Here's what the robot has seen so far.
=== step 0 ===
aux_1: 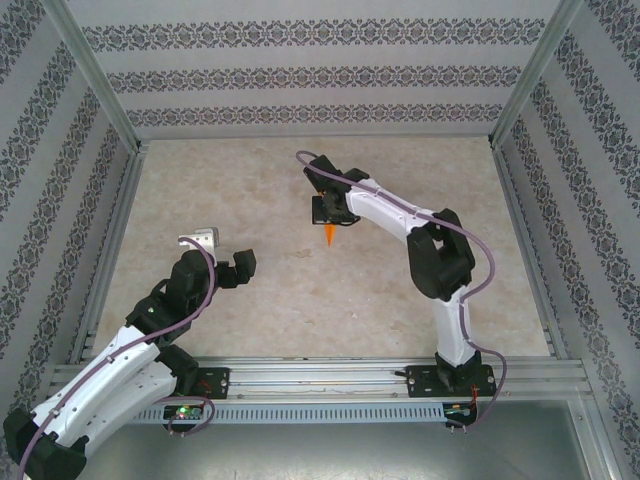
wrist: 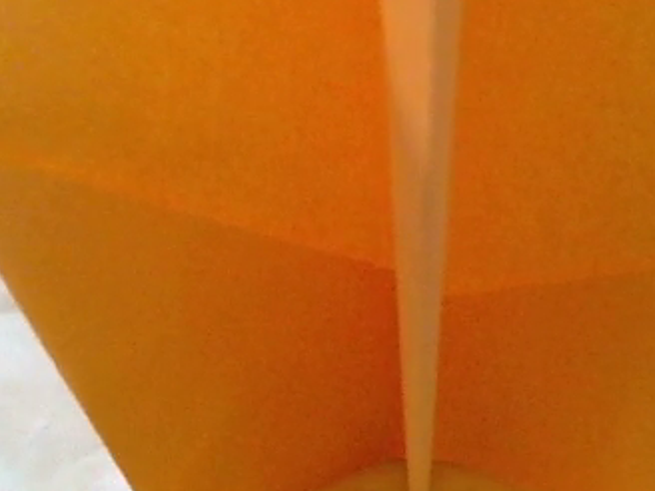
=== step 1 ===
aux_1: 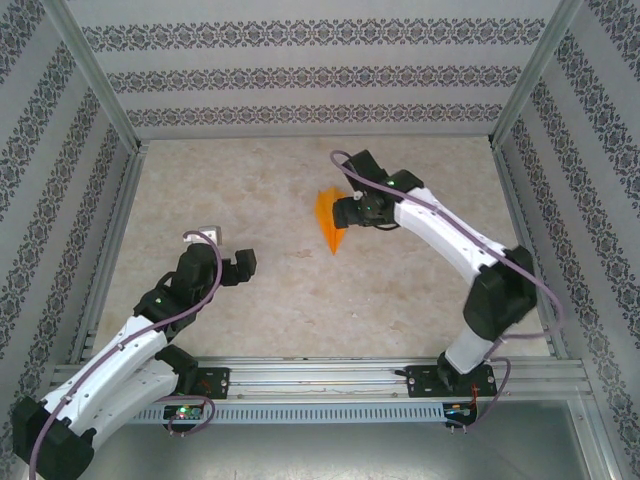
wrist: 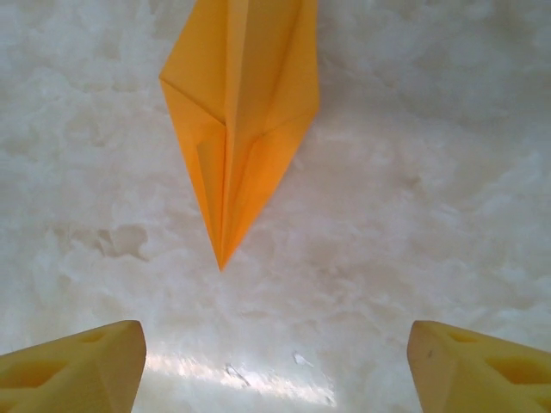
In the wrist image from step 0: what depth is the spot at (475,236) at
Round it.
7 centimetres

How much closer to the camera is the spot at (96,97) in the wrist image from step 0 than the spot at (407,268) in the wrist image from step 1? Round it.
18 centimetres

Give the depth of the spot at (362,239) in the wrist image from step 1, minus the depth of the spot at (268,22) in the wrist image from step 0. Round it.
18 centimetres

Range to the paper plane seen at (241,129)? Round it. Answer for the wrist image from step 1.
22 centimetres

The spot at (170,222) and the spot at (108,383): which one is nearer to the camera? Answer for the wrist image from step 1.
The spot at (108,383)

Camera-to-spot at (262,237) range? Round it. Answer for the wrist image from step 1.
25 centimetres

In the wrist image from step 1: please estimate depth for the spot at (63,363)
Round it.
7 centimetres

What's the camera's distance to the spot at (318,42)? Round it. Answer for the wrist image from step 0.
7 centimetres

